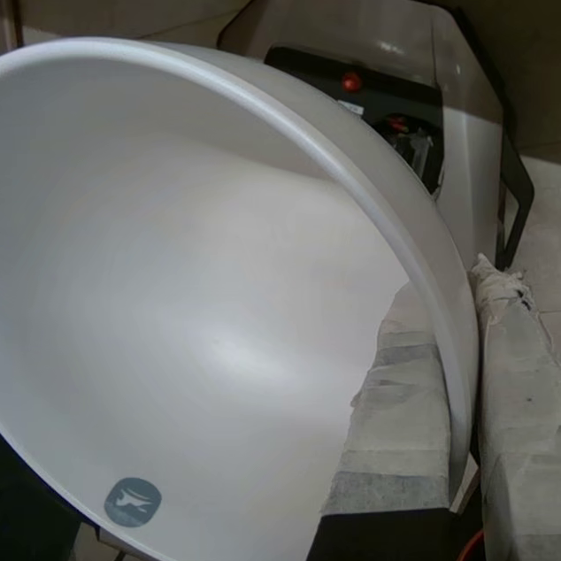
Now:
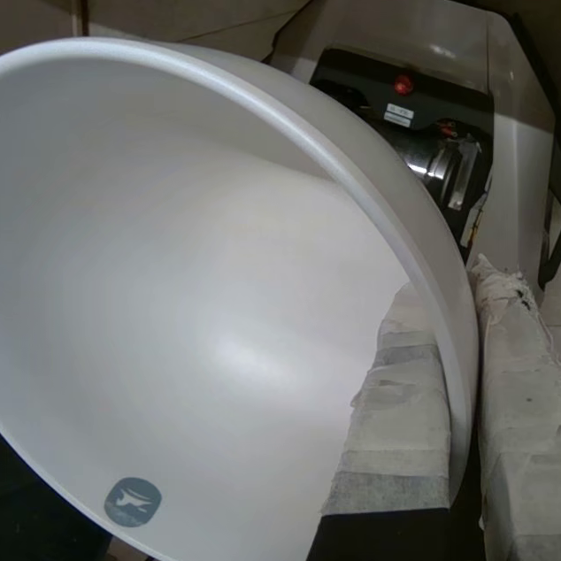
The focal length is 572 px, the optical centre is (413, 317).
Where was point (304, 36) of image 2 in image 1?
[249, 35]
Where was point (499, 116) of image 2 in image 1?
[448, 109]
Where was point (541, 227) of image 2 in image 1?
[496, 218]
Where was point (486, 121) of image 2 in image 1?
[435, 115]
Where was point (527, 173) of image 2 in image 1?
[479, 165]
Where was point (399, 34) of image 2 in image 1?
[344, 31]
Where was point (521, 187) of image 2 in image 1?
[473, 178]
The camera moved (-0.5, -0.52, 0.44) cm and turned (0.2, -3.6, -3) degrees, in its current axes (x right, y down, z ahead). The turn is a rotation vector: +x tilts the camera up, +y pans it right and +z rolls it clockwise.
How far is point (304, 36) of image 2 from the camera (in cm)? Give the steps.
In image 1: (249, 35)
Lens distortion: small
Without the rotation = (249, 35) rotated by (-0.2, 3.6, 3) degrees = (302, 35)
Disparity in x = 302 - 304 = -2 px, too small to triangulate
Depth ≈ 75.9 cm
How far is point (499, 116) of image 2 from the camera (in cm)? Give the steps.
In image 1: (448, 109)
Lens distortion: small
Without the rotation = (448, 109) rotated by (-0.2, 3.6, 3) degrees = (495, 113)
Disparity in x = 495 - 499 = -4 px, too small to triangulate
Depth ≈ 74.2 cm
